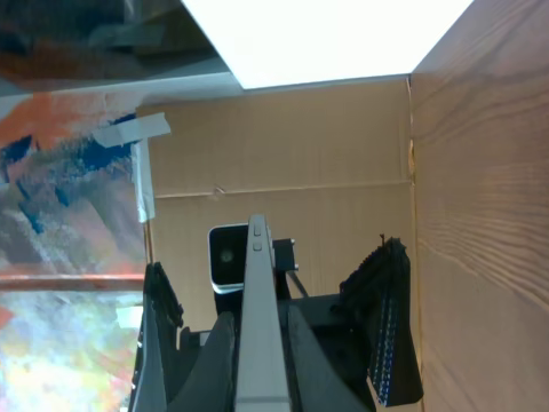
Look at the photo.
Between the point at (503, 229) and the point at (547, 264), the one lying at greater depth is the point at (503, 229).
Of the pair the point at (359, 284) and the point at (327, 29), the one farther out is the point at (327, 29).
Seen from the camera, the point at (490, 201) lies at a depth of 0.471 metres.
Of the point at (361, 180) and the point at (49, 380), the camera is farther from the point at (49, 380).
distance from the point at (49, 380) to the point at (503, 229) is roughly 1.090 metres
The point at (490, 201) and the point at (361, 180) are 0.341 metres apart.
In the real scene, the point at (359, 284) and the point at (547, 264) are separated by 0.276 metres, point to point.
